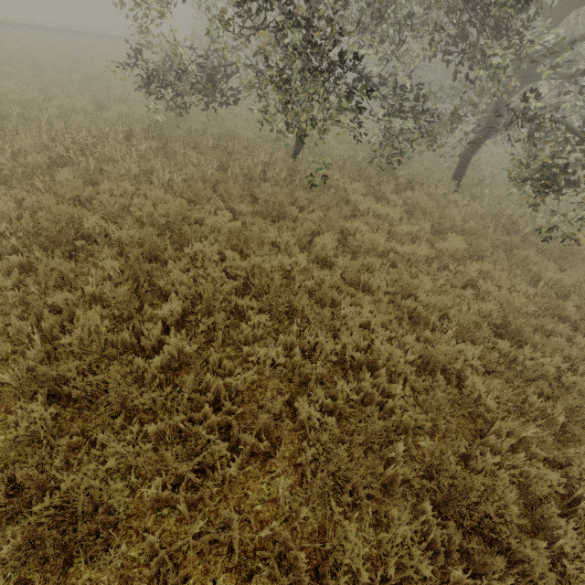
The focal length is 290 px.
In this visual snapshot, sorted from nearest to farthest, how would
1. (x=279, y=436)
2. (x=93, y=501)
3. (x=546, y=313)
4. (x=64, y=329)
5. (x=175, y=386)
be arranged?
1. (x=93, y=501)
2. (x=279, y=436)
3. (x=175, y=386)
4. (x=64, y=329)
5. (x=546, y=313)

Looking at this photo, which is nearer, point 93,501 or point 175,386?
point 93,501

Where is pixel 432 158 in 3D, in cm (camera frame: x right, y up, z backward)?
(663, 633, -1382)

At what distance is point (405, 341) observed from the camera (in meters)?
4.75

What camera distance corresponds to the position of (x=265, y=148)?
433 inches

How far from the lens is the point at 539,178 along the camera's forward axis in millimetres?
7078

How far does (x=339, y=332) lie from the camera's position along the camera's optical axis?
4.49m

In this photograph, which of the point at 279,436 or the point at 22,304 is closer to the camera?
the point at 279,436

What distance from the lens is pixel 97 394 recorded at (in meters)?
3.27

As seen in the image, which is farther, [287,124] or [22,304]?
[287,124]

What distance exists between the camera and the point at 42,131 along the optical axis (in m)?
7.70

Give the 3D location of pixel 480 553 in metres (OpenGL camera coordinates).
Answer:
(1.81, -2.51, -2.81)

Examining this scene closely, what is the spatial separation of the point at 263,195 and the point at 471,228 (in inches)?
225

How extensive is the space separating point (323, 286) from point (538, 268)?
5560 mm

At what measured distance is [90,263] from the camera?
515cm

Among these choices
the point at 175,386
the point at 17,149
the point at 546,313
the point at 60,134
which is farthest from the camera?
the point at 60,134

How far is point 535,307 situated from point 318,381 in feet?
16.4

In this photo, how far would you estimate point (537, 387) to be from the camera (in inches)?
182

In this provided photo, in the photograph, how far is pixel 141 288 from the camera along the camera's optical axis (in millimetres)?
4738

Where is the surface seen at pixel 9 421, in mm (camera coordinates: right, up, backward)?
(-2964, -1355, -3064)

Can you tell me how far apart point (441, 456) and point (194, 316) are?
11.8 feet
